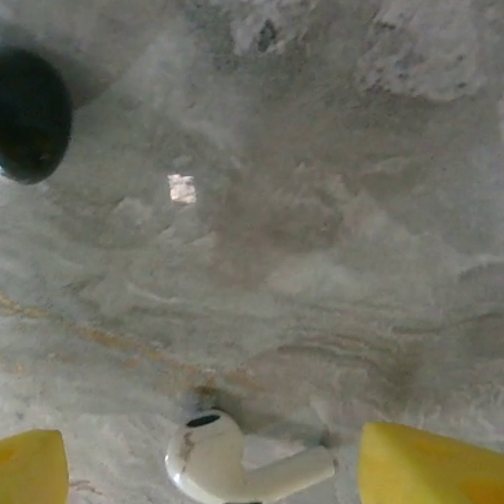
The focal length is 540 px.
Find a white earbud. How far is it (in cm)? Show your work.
Position in the image: (203, 457)
Opposite edges: (170, 442), (302, 489)
Apparent size = sqrt((302 - 170)^2 + (489 - 442)^2) = 140 px
Real size: about 2.7 cm
Distance from the camera = focal length * real size / apparent size = 540 * 2.7 / 140 = 10.4 cm
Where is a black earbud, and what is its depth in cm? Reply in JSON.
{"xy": [4, 99], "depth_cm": 5.9}
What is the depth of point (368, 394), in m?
0.098
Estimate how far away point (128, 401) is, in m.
0.105
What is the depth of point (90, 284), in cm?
8.8
